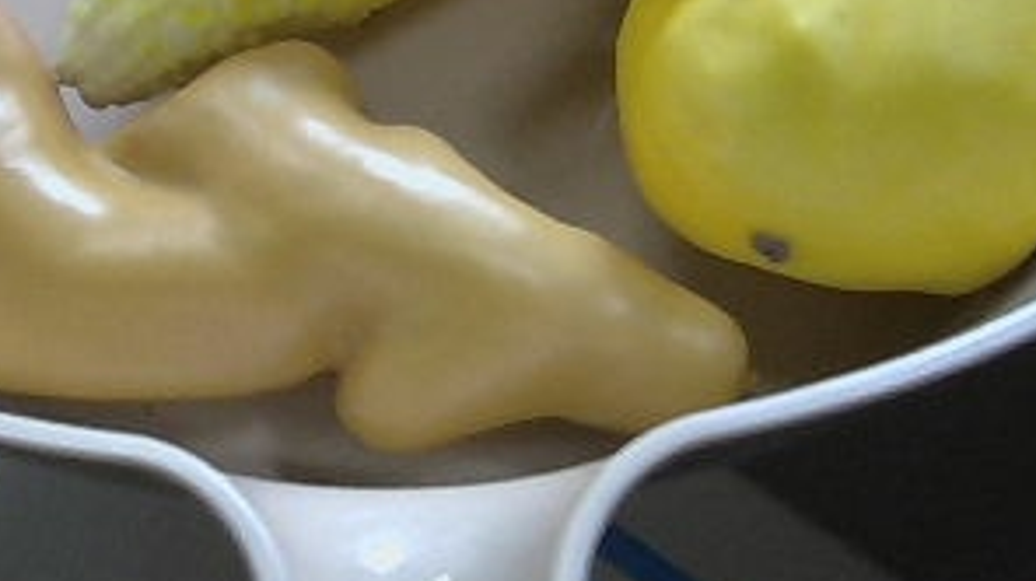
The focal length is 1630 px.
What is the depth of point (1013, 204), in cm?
18.3
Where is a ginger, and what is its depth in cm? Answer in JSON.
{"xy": [257, 239], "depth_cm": 18.4}
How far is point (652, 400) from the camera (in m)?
0.180
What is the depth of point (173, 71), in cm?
20.5
